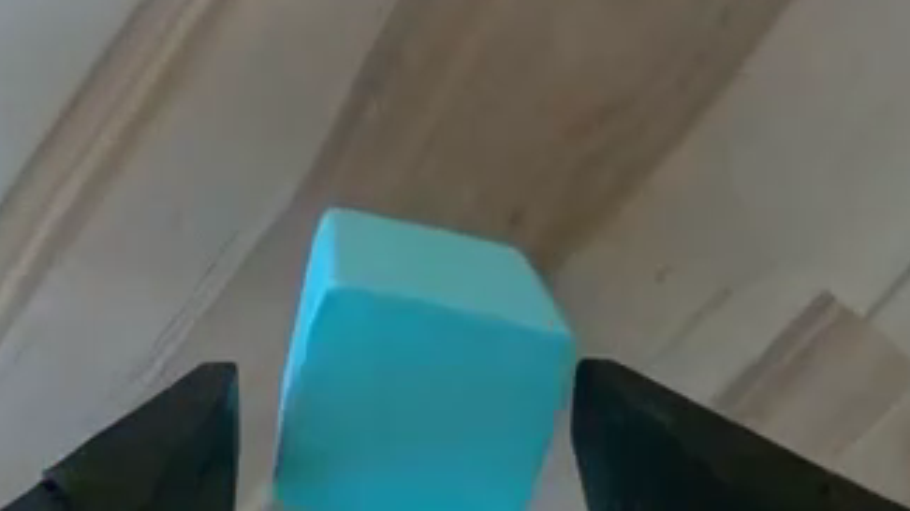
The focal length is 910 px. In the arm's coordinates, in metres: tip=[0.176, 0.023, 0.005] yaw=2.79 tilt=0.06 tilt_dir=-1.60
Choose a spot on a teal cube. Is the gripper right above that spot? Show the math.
Teal cube: at (419, 383)
Going straight down, the gripper lands at: (418, 407)
Gap right in the picture ≈ -0.001 m
Gap up in the picture ≈ 0.007 m
Picture right, in the arm's axes = (cos(yaw), sin(yaw)) = (cos(2.79), sin(2.79)) = (-0.939, 0.344)
Picture up, in the arm's axes = (-sin(yaw), cos(yaw)) = (-0.344, -0.939)
Move = gap right × picture right + gap up × picture up = -0.001 × (-0.939, 0.344) + 0.007 × (-0.344, -0.939) = (-0.001, -0.007) m
Target = tip + move = (0.176, 0.023) + (-0.001, -0.007) = (0.175, 0.016) m
Distance to move = √((-0.001)² + (-0.007)²) = 0.007 m
Lined up (within 0.02 m)? 0.007 < 0.02, so yes
